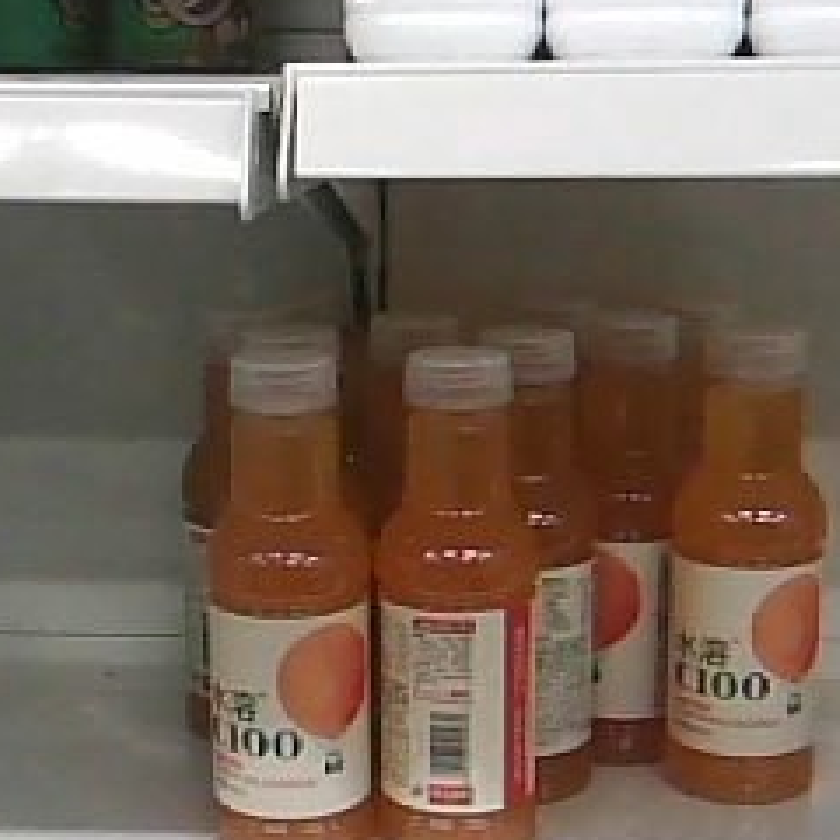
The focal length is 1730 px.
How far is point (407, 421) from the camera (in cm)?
64.9
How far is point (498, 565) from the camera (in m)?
0.65
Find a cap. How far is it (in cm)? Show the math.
Position in the image: (453, 379)
Edge pixels: (407, 379), (512, 379)
Apparent span = 512 - 407 = 105 px
True span ≈ 3.9 cm
Distance = focal length * true span / apparent span = 1730 * 3.9 / 105 = 64.3 cm
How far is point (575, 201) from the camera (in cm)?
82.3
